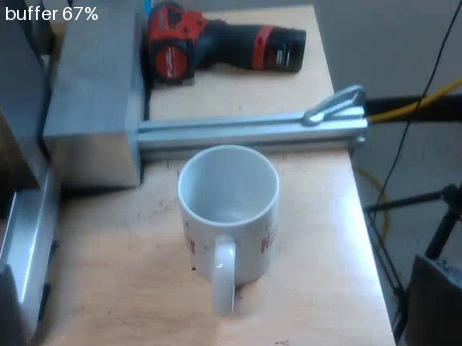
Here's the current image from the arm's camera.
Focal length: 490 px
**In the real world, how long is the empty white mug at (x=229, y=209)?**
13 cm

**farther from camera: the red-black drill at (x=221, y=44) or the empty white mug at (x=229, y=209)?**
the red-black drill

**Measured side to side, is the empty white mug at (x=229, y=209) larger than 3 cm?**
yes

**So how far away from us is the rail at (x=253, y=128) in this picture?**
51 cm

